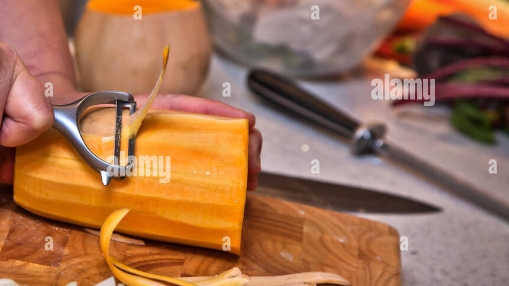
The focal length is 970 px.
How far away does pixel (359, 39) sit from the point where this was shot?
75.0 centimetres.
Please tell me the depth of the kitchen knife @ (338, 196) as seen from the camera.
63.4 centimetres.
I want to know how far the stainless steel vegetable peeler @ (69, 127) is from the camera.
51.7 centimetres.
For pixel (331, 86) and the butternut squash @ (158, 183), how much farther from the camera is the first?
27.1 centimetres.
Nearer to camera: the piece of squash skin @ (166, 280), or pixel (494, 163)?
The piece of squash skin @ (166, 280).
